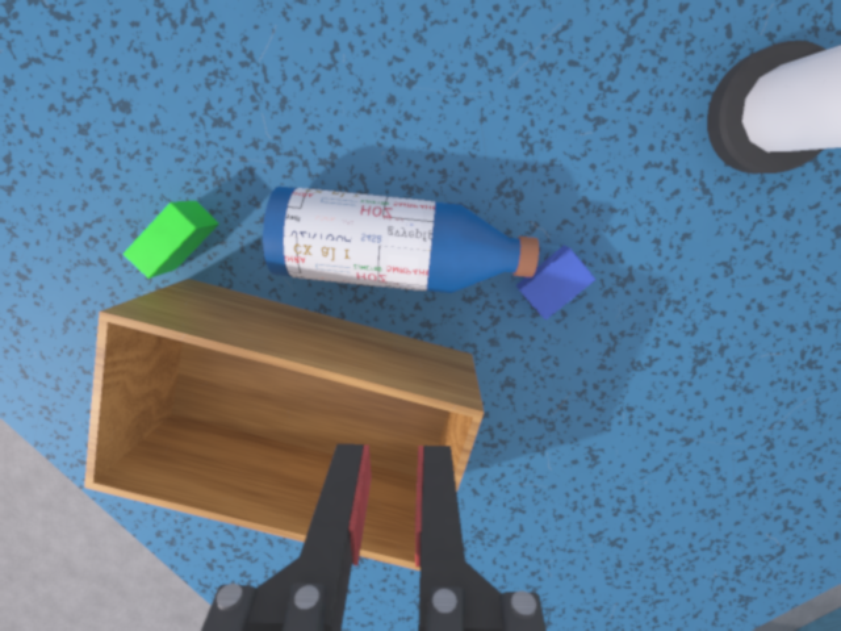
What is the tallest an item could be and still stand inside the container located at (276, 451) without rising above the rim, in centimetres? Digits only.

10.6

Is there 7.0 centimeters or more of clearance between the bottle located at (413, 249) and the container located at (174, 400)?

nope

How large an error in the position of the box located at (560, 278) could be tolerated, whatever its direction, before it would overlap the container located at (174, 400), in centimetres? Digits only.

6.8

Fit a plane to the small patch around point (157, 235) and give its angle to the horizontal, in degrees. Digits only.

0

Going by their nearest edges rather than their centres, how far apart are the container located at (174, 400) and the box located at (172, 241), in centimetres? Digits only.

1.2

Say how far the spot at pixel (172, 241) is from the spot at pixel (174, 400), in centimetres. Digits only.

15.9

